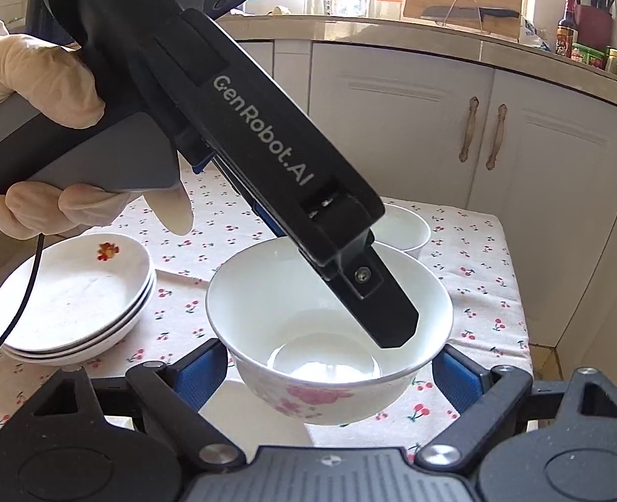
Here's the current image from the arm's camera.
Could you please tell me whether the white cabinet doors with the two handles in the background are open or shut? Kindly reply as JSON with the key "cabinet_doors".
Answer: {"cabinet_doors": "shut"}
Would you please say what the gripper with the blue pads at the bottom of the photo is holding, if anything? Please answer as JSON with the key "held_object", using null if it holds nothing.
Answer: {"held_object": "bowl"}
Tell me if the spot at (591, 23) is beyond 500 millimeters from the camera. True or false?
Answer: true
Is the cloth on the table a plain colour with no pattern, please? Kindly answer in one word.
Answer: No
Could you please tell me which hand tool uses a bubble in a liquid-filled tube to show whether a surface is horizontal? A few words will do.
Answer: A spirit level
